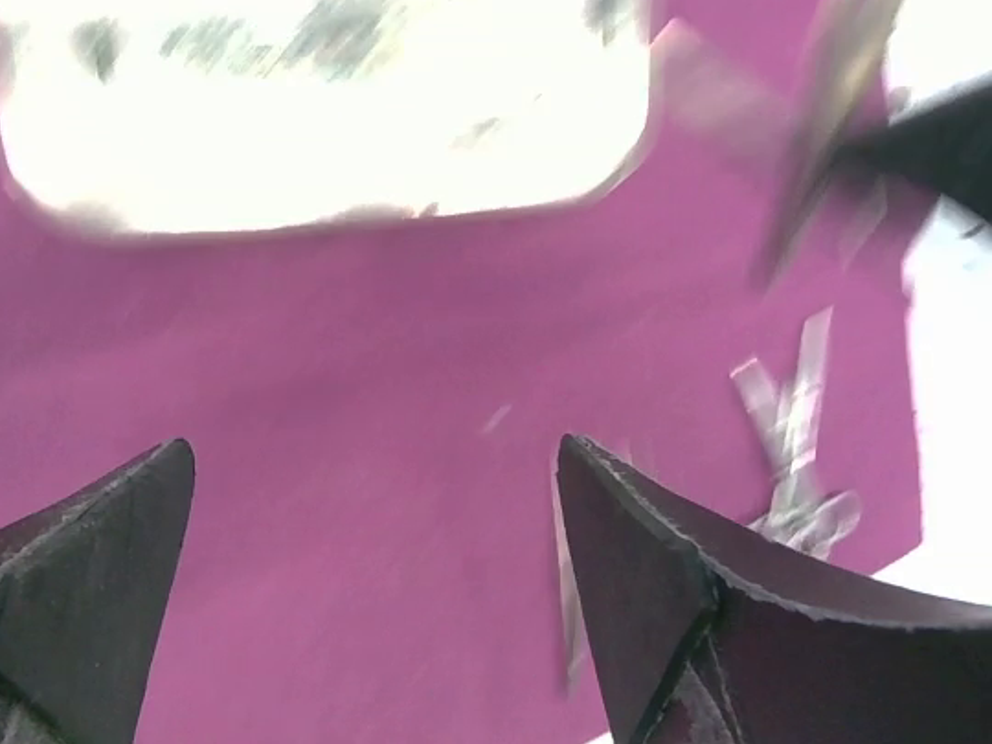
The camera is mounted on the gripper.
Am I, at my fingertips, closer than 9 cm to the cloth at column 373, row 390? True or false?
False.
Am I, at my fingertips, closer than 77 cm to the scissors at column 805, row 518? True or false?
True.
